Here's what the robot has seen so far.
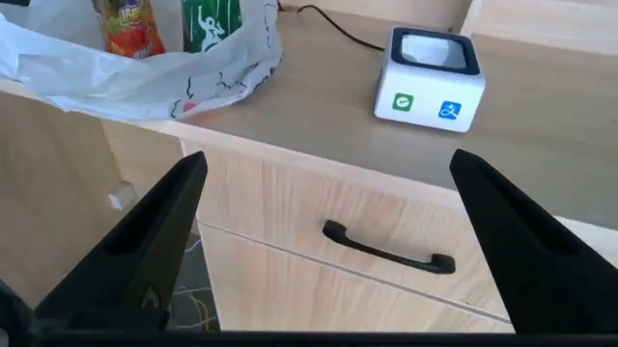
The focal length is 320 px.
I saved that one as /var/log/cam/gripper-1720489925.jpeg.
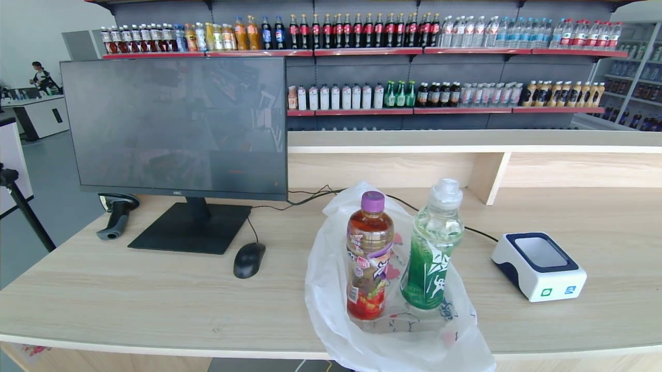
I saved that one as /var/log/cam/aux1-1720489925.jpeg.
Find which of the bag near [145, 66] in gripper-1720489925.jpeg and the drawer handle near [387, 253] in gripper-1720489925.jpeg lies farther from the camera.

the drawer handle

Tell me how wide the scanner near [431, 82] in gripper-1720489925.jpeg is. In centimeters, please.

9.6 centimetres

